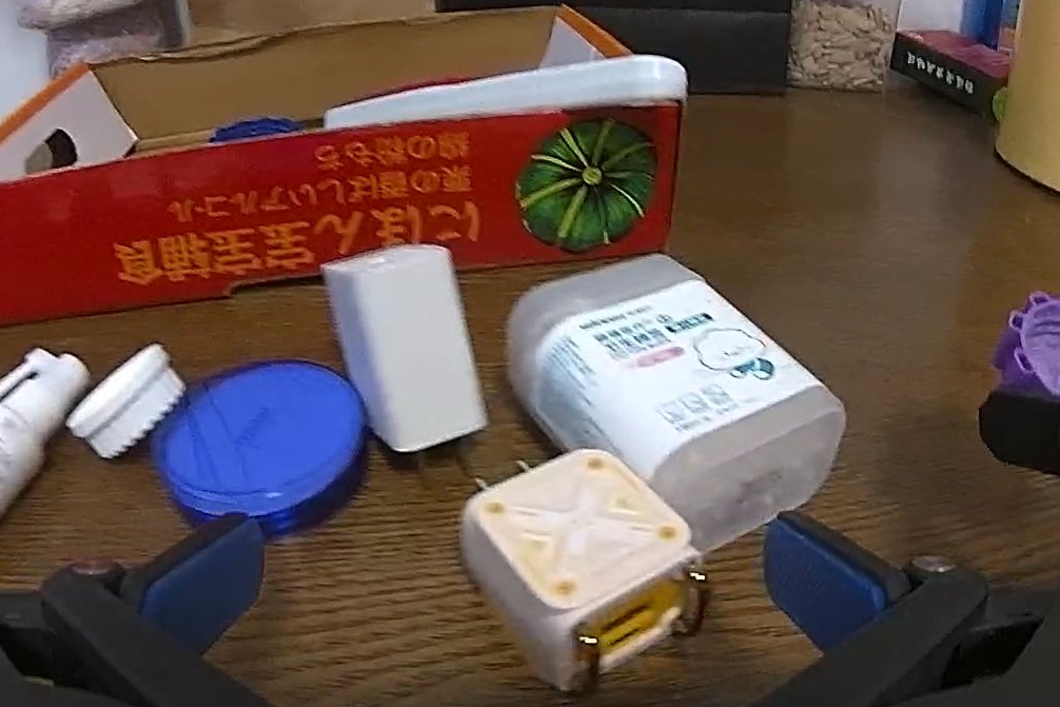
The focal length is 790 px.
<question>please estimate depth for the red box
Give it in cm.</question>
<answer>That's 28.9 centimeters.</answer>
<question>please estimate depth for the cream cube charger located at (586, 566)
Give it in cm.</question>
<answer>That's 16.1 centimeters.</answer>
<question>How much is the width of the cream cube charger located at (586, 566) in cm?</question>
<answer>Probably around 4.6 centimeters.</answer>
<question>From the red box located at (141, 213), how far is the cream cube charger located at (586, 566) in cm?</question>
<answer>Roughly 23.0 centimeters in a straight line.</answer>
